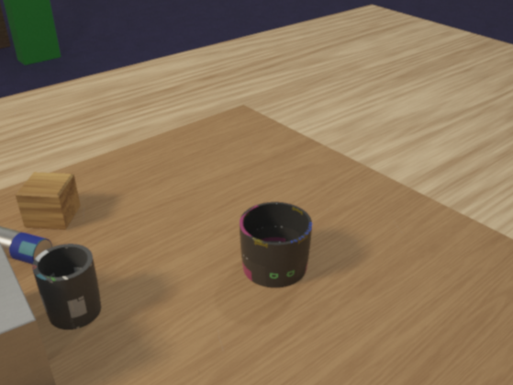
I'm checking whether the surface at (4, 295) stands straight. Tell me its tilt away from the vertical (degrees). 90
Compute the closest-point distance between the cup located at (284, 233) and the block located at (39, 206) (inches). 5.0
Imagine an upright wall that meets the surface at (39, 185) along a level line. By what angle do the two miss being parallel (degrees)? 90
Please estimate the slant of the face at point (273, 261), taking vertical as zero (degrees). 2
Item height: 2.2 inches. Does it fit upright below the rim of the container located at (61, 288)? No
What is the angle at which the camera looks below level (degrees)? 33
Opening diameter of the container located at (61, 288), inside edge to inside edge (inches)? 1.0
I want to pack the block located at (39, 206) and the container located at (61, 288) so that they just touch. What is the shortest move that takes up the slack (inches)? 2.6
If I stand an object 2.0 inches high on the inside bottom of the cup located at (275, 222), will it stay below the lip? No
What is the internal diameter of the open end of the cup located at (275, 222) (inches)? 1.6
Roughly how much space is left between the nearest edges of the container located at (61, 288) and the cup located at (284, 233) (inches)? 3.4
